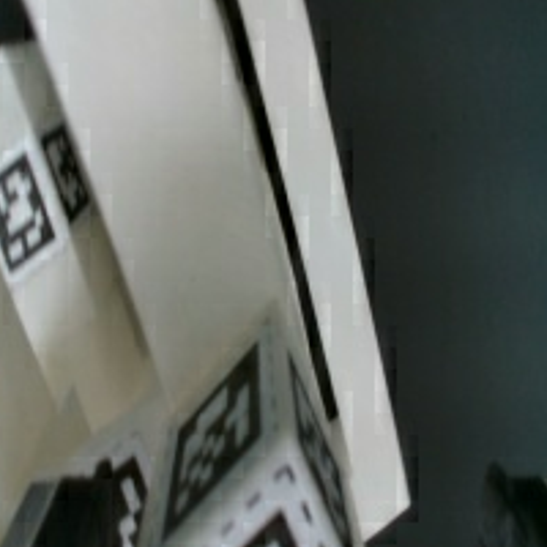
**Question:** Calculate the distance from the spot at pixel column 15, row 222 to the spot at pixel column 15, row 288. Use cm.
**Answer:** 1.3

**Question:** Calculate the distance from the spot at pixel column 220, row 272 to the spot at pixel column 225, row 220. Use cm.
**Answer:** 0.6

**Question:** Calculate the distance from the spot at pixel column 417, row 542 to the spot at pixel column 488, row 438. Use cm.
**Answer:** 4.6

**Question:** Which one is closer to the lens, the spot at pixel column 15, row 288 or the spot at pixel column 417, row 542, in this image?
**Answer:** spot at pixel column 15, row 288

